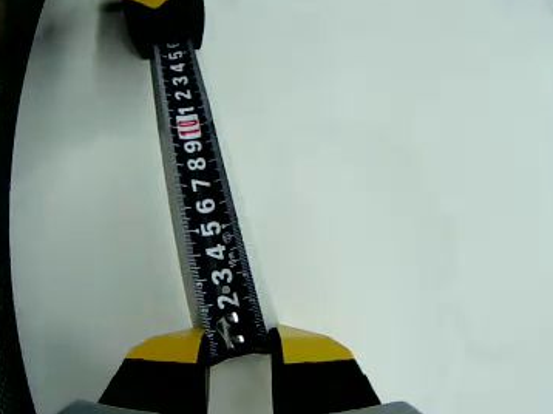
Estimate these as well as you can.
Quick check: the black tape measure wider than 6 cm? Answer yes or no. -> No
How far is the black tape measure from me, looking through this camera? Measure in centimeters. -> 12.3
